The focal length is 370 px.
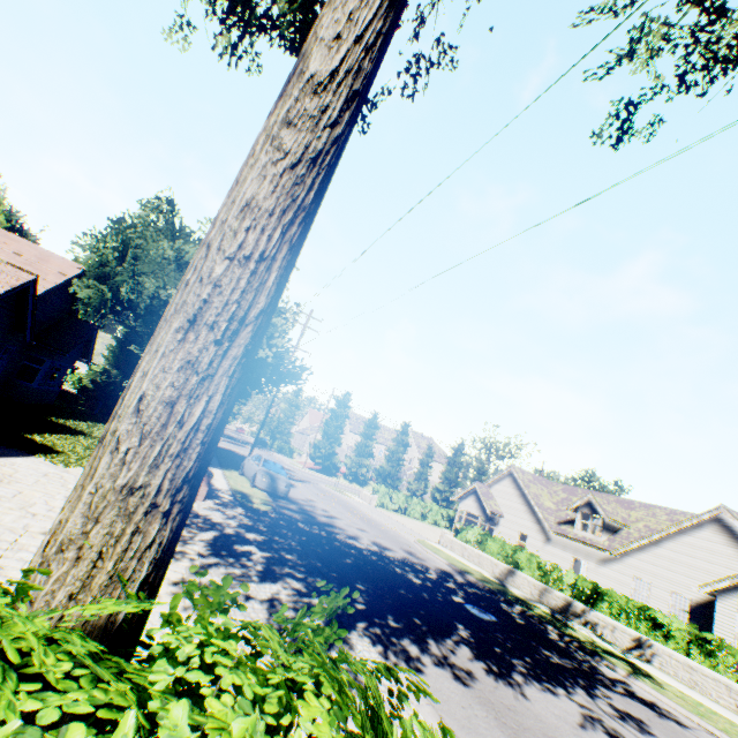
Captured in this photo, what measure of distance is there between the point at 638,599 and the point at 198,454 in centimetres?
4115

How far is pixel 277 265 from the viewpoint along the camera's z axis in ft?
6.90

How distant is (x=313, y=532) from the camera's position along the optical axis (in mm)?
14477

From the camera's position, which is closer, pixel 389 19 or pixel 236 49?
pixel 389 19

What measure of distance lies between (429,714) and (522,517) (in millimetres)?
29512

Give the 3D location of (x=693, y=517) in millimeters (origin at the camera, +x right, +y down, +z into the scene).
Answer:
(18748, 8558, 21312)

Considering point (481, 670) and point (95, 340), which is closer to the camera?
point (481, 670)

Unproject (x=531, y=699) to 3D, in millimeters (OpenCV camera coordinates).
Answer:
(3145, 6414, 7164)

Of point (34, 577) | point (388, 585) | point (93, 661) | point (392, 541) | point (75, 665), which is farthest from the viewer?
point (392, 541)

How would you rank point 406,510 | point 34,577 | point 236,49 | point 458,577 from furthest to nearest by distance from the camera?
point 406,510, point 458,577, point 236,49, point 34,577

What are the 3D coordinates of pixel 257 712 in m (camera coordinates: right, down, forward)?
(-0.35, 1.08, 1.16)

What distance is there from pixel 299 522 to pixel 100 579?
14720 millimetres

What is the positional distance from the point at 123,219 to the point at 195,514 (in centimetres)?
2073

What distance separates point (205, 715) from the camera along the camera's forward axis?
1.21 meters

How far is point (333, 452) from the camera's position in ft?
177

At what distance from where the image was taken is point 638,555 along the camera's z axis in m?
23.2

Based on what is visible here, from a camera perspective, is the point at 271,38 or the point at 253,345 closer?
the point at 253,345

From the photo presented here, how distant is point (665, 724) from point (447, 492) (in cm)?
5285

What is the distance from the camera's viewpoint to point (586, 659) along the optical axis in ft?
36.9

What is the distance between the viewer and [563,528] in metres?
28.2

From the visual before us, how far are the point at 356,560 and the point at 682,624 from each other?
1210 centimetres

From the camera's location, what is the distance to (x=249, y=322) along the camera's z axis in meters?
2.03

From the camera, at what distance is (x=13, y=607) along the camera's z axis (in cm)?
158
